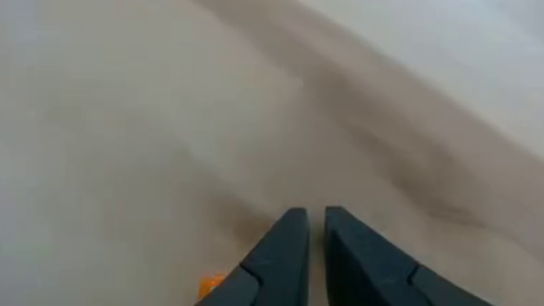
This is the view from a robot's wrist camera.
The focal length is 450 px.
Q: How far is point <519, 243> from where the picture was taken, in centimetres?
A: About 10.3 cm
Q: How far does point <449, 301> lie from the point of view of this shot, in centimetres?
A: About 6.4 cm
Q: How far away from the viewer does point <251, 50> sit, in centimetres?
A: About 11.2 cm
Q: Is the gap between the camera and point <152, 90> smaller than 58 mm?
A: No
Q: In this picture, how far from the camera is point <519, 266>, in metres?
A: About 0.102 m
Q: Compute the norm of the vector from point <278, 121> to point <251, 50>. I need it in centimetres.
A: About 1.9 cm
